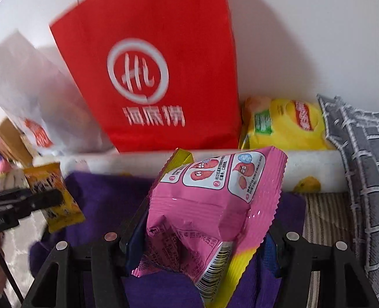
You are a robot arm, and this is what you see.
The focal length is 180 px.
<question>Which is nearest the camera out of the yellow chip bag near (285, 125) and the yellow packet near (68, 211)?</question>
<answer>Looks like the yellow packet.</answer>
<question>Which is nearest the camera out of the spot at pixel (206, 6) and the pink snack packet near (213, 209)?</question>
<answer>Looks like the pink snack packet near (213, 209).</answer>
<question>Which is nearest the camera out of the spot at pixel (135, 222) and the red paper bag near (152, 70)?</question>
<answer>Looks like the spot at pixel (135, 222).</answer>
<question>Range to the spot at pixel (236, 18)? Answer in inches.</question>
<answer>Depth: 7.9 inches.</answer>
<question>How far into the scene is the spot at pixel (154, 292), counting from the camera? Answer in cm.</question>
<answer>Close to 15.6 centimeters.</answer>
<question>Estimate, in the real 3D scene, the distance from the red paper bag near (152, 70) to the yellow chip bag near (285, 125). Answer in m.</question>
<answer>Approximately 0.198 meters.</answer>
